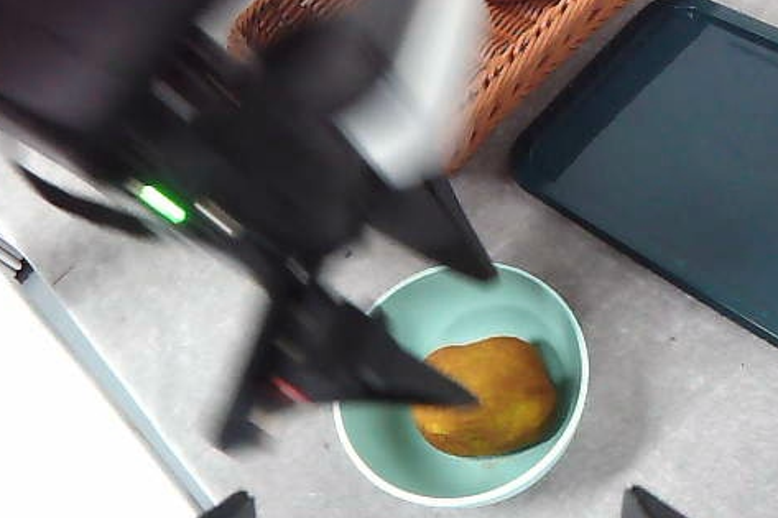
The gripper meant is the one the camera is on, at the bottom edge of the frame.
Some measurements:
Tell me the sideways distance I'd have to cover to line up with the black tray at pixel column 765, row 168.
[A] 17.4 cm to the left [B] 17.4 cm to the right
B
Estimate how far the basket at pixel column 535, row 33 sits to the left or right of the gripper tips.
[A] 5.3 cm to the right [B] 5.3 cm to the left
A
fingertips to the bowl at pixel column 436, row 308 under 40 cm?
[A] Yes [B] No
A
How far in front of the end effector tip, along its axis, is the black tray?
[A] 29.7 cm [B] 6.8 cm [C] 14.3 cm
A
How far forward along the tool axis does the basket sit relative to the gripper's fingertips?
[A] 49.2 cm [B] 109.5 cm [C] 73.4 cm [D] 33.0 cm
D
